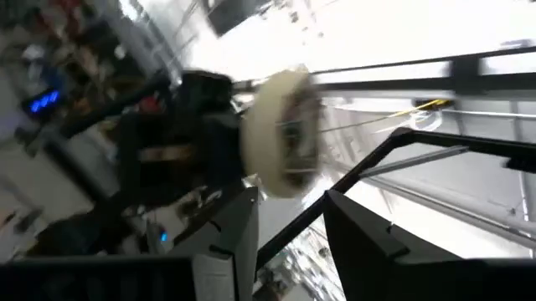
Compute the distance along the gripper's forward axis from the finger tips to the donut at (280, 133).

Around 47 millimetres.

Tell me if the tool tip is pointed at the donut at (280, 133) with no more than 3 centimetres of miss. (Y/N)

Y.

